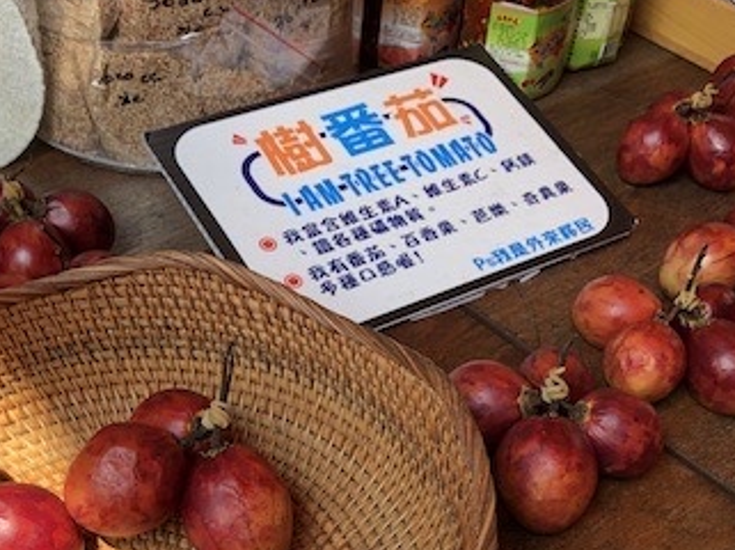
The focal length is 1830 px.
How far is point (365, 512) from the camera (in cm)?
82.9
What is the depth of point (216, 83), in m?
0.977
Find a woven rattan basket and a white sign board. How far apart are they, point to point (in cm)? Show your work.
Woven rattan basket: pixel (33, 425), depth ≈ 85.7 cm
White sign board: pixel (392, 186), depth ≈ 96.3 cm
Offset across the image ≈ 21.4 cm
Depth offset = 96.3 - 85.7 = 10.6 cm
Straight-line distance = √(offset across the image² + depth offset²) = √(21.4² + 10.6²) = 23.9 cm
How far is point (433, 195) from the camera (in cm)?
96.6
